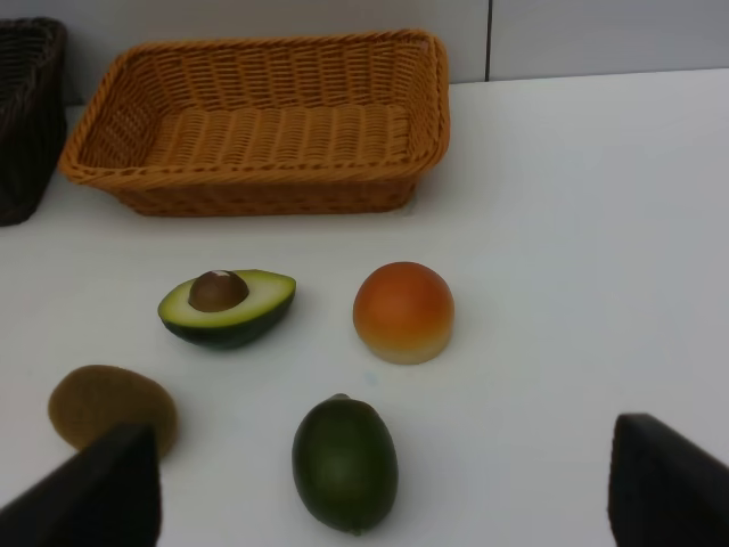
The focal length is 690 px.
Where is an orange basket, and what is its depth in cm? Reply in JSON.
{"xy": [325, 124], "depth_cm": 65.6}
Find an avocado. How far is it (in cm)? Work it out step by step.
Pixel: (343, 455)
Edges: (313, 408), (376, 523)
Span in the image = √((376 - 313)² + (523 - 408)²) = 131 px
True span ≈ 6.8 cm
Distance = focal length × true span / span in the image = 690 × 6.8 / 131 = 35.8 cm
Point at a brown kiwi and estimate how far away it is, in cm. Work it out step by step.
Pixel: (97, 398)
Edges: (49, 403), (175, 415)
Span in the image = √((175 - 49)² + (415 - 403)²) = 127 px
True span ≈ 7.1 cm
Distance = focal length × true span / span in the image = 690 × 7.1 / 127 = 38.6 cm
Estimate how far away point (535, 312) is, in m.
0.482
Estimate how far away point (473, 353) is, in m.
0.462
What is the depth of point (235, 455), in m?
0.421
